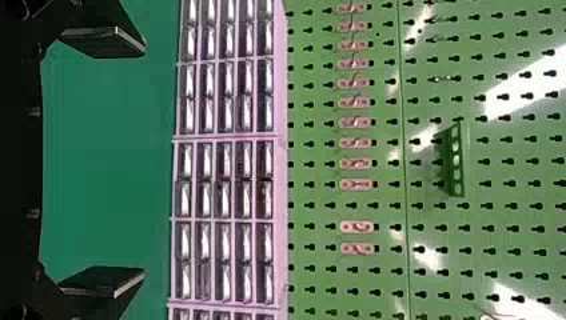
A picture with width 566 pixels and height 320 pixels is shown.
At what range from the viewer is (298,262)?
68.7 cm

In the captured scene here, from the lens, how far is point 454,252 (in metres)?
0.637

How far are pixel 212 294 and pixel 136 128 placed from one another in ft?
1.126

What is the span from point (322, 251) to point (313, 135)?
0.280 metres

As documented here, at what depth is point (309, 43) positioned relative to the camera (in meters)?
0.736

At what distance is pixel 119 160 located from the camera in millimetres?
479

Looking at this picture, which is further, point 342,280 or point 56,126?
point 342,280

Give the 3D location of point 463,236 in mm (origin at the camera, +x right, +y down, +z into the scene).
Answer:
(400, 165, 637)

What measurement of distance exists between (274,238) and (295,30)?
20.81 inches

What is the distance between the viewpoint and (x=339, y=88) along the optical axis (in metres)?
0.712

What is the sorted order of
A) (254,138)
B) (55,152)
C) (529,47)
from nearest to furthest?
(55,152) < (254,138) < (529,47)

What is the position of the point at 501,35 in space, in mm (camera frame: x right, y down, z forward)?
(512, -301, 672)

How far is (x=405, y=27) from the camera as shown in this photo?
703 mm

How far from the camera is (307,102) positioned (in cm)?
72.2

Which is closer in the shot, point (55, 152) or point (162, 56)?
point (55, 152)

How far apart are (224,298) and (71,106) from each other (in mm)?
415

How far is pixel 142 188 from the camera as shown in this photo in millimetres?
523

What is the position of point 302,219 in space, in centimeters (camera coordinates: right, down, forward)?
(4.3, 13.7, 69.6)

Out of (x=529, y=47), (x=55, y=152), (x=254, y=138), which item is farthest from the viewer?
(x=529, y=47)

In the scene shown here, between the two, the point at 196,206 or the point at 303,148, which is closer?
the point at 196,206

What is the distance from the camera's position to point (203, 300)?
55.8 centimetres

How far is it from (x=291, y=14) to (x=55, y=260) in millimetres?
728

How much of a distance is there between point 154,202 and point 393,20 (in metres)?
0.690
